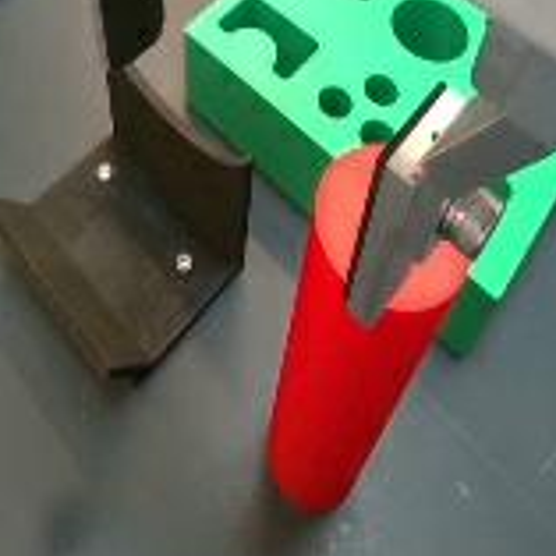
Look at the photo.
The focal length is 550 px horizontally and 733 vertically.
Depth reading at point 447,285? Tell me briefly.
The distance from the camera to point 447,285 is 6.7 in.
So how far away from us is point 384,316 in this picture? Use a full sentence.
In this image, the depth of point 384,316 is roughly 6.5 in.
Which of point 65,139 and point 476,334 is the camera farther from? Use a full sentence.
Comparing point 65,139 with point 476,334, the object at greater depth is point 65,139.
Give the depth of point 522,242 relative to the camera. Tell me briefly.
The camera is separated from point 522,242 by 12.3 in.
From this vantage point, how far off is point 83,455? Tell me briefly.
The range from the camera to point 83,455 is 11.1 in.
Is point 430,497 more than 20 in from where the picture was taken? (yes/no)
no
